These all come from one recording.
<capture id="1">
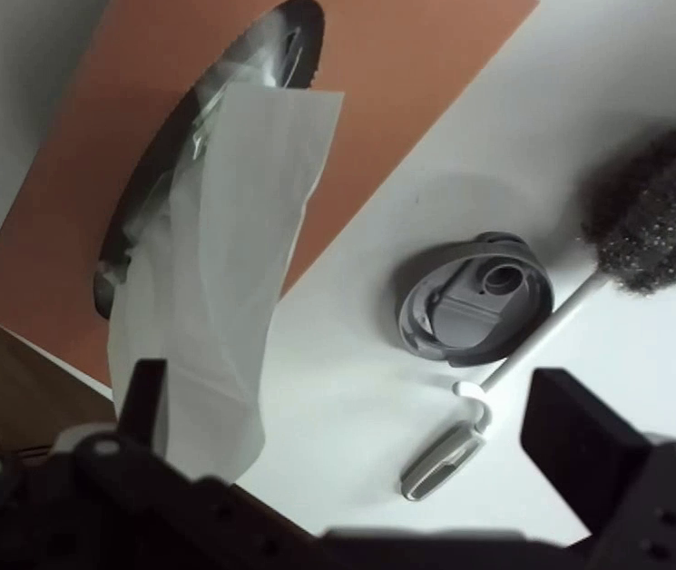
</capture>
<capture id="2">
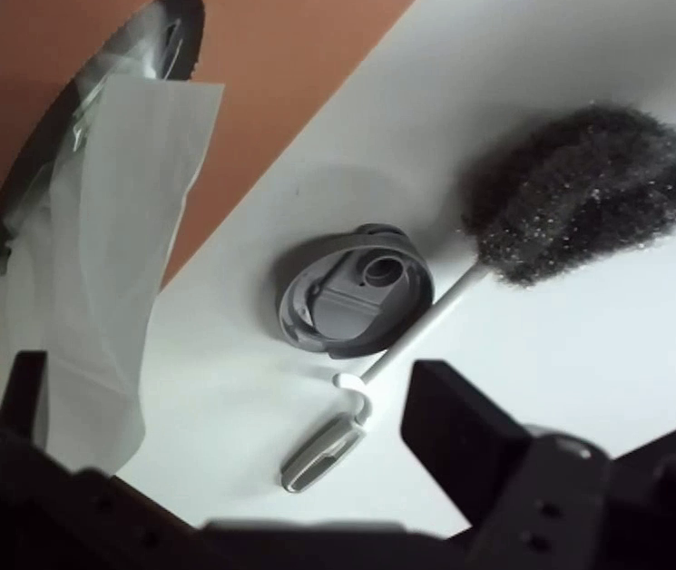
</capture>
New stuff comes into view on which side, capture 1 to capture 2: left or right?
right
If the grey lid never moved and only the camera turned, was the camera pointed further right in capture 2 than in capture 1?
yes
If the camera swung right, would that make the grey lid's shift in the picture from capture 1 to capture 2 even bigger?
yes
